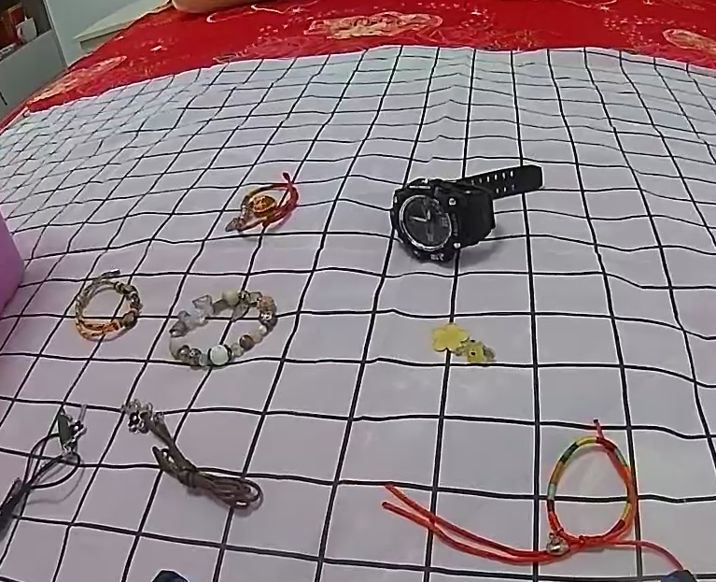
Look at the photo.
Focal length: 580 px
- From where the camera sits, does point (x=652, y=6) lie nearer than point (x=233, y=547)? Answer yes or no.
- No.
- How far from the camera would you say point (x=686, y=107) is?
- Approximately 547 mm.
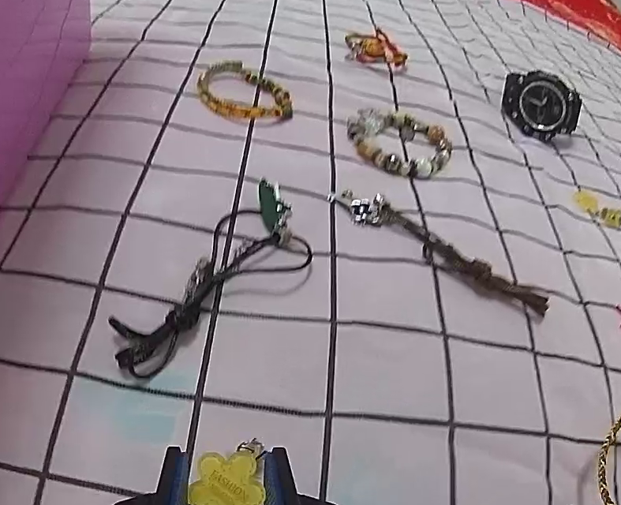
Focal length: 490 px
- From where the camera sits, does point (x=395, y=64) lie nearer than point (x=77, y=281)? Answer yes or no.
- No.
- How far from the camera would you say point (x=579, y=158) is?
- Approximately 346 mm.
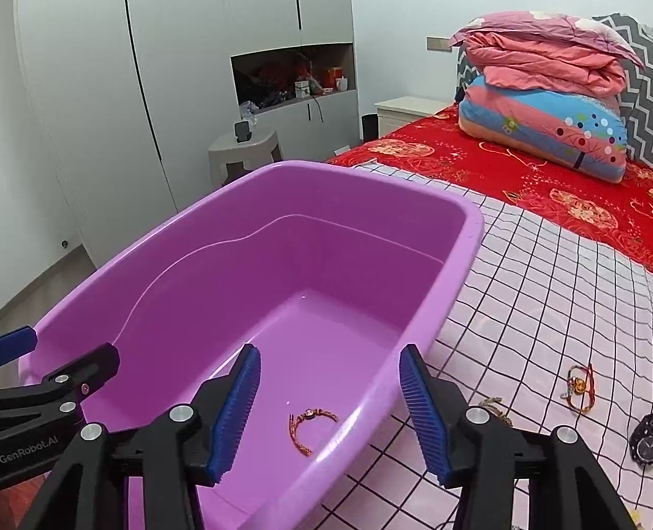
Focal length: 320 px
- From where the camera sits, does point (x=566, y=414) lie nearer than point (x=489, y=249)? Answer yes or no.
- Yes.
- How far from the camera would you say point (x=353, y=92) is?
- Approximately 2112 mm.
